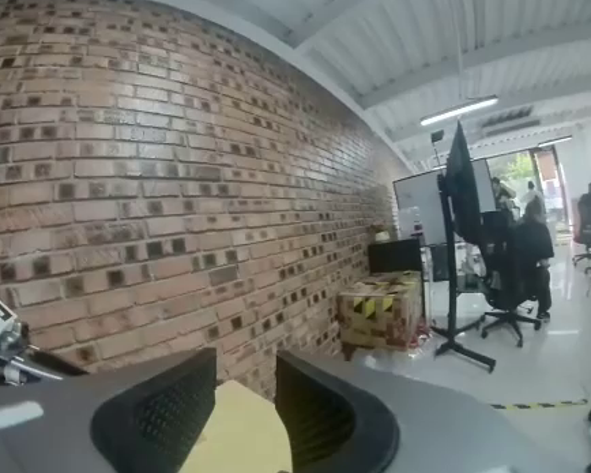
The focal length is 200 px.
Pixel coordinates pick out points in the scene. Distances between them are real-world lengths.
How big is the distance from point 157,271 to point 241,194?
0.436 meters

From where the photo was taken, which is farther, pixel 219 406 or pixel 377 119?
pixel 377 119

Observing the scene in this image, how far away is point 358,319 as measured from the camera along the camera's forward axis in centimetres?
115.3

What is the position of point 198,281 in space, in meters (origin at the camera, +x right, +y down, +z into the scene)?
(-0.302, 0.142, 0.587)

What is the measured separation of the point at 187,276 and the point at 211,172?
1.247 ft

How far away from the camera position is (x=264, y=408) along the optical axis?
0.469 metres

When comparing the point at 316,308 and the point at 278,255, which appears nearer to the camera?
the point at 278,255

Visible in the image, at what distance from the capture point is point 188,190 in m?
0.607

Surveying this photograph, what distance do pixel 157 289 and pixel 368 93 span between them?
3359 millimetres

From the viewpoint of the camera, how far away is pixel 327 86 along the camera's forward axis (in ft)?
5.874

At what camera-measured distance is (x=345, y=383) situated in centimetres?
7.1

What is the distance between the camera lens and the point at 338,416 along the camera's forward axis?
61 mm

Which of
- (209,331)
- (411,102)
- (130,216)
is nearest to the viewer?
(130,216)

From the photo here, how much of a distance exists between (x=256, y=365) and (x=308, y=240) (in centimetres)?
64.9

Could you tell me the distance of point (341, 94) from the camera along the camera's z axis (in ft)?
6.708

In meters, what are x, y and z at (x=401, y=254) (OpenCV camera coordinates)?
(0.821, 0.128, 1.581)

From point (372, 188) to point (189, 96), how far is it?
6.203 feet

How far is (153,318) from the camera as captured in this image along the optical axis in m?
0.456

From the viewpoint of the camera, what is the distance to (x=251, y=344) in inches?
28.03

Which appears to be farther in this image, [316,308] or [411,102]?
[411,102]

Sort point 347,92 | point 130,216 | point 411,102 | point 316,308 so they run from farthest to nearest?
point 411,102 > point 347,92 > point 316,308 > point 130,216

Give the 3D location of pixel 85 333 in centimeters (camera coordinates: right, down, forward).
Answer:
(-50.4, 23.9, 30.6)
